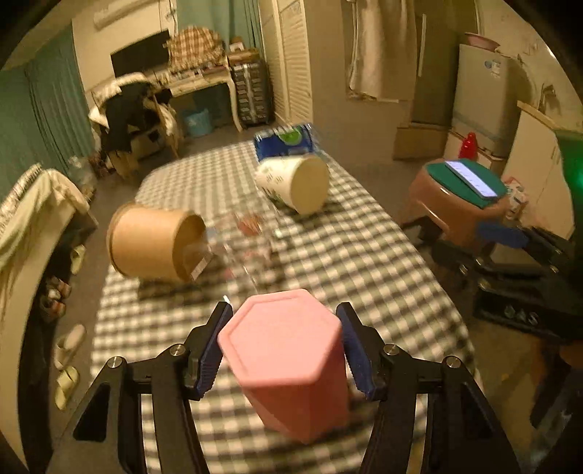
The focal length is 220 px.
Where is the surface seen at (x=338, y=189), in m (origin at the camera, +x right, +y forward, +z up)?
(0.081, 0.312, 0.089)

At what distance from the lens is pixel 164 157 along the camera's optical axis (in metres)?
1.871

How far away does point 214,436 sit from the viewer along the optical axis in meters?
0.121

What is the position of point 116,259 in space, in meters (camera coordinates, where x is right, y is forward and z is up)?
(-0.173, 0.187, -0.010)

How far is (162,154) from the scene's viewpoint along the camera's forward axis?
1.956 metres

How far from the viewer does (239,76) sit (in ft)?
5.343

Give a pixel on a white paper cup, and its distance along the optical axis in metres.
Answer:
[295, 182], 0.238 metres

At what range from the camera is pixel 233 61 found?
1.562 m

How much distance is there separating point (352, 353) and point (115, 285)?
29.0 centimetres

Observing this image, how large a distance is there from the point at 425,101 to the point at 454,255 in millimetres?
1667

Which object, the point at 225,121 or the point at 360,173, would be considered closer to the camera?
the point at 360,173

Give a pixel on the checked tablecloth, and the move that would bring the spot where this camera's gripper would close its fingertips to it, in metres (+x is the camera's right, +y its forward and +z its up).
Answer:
[364, 263], offset (0.084, 0.089, 0.021)

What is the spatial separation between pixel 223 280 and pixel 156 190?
288 mm

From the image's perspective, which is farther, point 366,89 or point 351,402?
point 366,89

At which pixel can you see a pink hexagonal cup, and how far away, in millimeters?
[288,361], 73 millimeters

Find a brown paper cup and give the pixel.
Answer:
(153, 244)

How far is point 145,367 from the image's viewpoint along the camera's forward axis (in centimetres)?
6.6

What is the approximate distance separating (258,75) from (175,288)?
222.4 centimetres

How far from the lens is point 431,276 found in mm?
197

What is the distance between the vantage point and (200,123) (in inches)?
79.45

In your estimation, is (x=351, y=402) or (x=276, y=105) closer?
(x=351, y=402)
